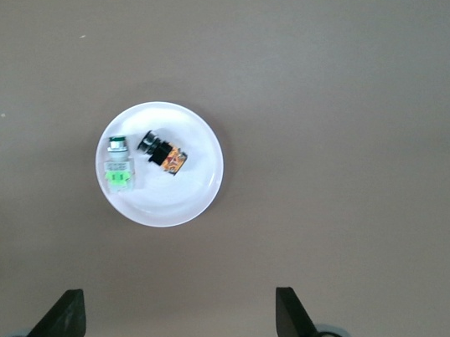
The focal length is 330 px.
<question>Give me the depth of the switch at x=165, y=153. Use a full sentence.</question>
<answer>The switch at x=165, y=153 lies at roughly 18.0 inches from the camera.</answer>
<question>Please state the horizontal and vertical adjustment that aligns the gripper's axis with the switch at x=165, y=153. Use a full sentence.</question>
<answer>The alignment correction needed for the switch at x=165, y=153 in the end effector's frame is 1.4 inches left and 2.3 inches up.</answer>
